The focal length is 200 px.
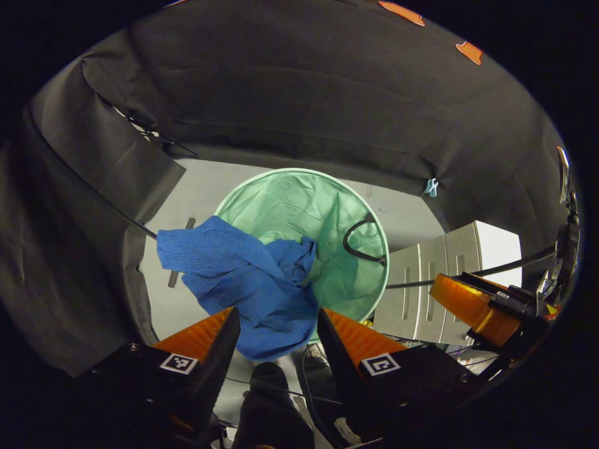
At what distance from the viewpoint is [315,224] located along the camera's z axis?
591 millimetres

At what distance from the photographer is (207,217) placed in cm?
73.3

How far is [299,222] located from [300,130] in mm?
431

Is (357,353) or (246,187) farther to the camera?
(246,187)

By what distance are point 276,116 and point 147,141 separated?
1.737 ft

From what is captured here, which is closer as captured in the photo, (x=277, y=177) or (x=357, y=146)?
(x=277, y=177)

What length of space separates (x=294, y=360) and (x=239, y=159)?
95.5 cm

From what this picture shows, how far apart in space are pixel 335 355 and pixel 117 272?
0.846 meters

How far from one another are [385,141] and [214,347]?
0.921 meters

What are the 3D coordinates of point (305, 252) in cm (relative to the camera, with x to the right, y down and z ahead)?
(2.0, 10.3, 63.1)

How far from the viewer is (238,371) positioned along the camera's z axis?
1.561ft

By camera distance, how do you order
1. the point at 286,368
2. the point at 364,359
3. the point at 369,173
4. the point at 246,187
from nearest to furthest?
the point at 364,359 < the point at 246,187 < the point at 286,368 < the point at 369,173

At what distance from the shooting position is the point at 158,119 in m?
0.547

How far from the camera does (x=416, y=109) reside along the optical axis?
1.721 ft

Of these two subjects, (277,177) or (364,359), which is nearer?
(364,359)

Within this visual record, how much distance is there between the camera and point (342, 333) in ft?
0.341

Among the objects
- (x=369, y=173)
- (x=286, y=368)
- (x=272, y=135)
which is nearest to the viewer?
(x=286, y=368)

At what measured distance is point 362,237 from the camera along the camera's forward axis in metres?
0.447

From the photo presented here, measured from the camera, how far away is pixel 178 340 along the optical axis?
0.079 m

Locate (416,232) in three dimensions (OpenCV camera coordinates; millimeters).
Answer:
(636, 49, 949)

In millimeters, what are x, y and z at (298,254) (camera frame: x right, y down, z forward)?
(-2, 107, 626)

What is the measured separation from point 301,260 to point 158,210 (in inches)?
25.95

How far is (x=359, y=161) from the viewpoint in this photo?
35.04 inches
